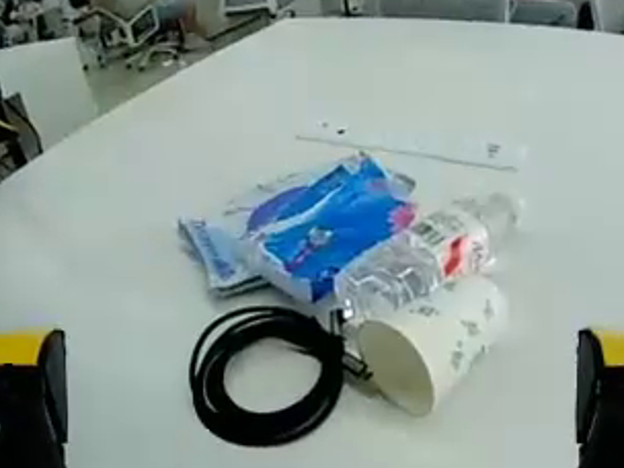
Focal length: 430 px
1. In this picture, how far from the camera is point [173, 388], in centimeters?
31.7 cm
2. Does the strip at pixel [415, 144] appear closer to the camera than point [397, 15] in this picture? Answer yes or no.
yes
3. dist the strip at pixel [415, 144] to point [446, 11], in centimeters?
70.3 cm
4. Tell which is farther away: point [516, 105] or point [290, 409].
point [516, 105]
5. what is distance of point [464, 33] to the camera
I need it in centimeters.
86.5 cm
